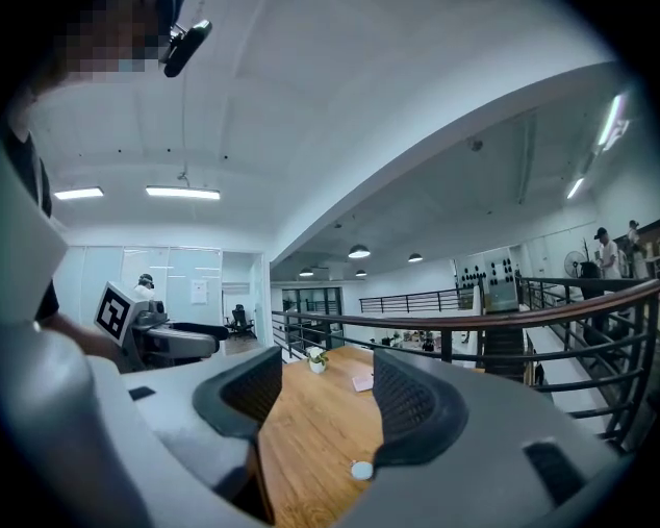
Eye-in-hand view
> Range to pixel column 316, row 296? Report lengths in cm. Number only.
717.7
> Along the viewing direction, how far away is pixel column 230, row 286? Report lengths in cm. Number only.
508.3
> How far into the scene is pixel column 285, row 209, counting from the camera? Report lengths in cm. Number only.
290.1
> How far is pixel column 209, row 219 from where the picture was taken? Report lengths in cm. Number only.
296.0
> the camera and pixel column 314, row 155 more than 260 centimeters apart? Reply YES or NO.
NO
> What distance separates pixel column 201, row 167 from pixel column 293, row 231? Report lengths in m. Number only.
2.172
